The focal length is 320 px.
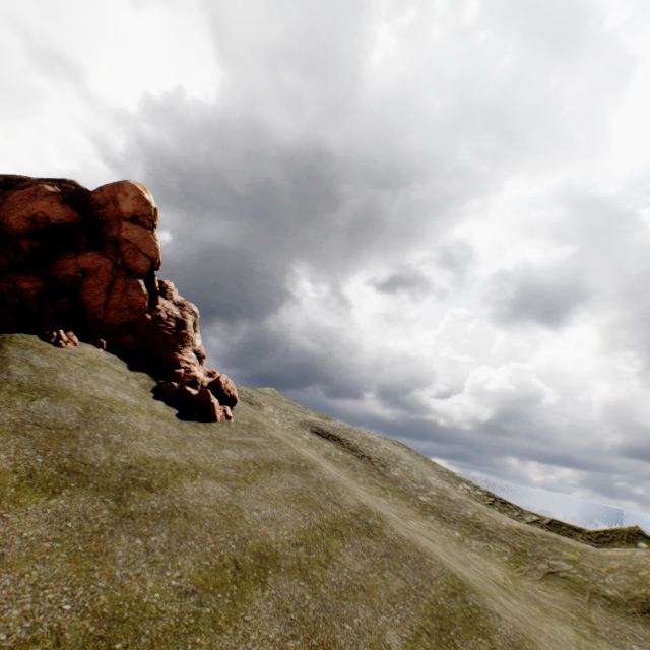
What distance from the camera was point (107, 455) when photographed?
25.1ft

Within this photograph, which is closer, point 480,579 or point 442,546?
point 480,579

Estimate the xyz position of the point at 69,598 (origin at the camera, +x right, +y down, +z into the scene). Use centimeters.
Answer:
(-370, 396, 471)

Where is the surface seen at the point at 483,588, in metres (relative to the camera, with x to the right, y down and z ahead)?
(5.11, 8.47, 10.45)

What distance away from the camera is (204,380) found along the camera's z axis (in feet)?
48.6

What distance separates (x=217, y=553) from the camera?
6648 mm

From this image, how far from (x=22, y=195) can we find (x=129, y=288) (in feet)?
18.3

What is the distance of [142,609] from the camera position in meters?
5.02

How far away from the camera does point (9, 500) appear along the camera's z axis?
5633mm

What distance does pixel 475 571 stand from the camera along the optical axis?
14977mm

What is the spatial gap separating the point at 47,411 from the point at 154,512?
392cm

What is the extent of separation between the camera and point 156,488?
24.5 feet

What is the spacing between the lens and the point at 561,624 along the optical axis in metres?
14.0

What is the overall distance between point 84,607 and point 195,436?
6347mm

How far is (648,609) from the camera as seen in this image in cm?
1691

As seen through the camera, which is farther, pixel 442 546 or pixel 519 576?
pixel 519 576

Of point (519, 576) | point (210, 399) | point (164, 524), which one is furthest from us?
point (519, 576)

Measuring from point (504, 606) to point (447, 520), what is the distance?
50.3ft

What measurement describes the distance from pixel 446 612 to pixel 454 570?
255cm

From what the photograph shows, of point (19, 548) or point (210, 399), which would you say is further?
point (210, 399)

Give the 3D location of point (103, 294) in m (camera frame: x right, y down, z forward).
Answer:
(-9.74, -1.36, 14.26)

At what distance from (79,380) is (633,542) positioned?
53.5m

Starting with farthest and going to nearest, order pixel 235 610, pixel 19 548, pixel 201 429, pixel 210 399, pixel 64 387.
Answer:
pixel 210 399
pixel 201 429
pixel 64 387
pixel 235 610
pixel 19 548
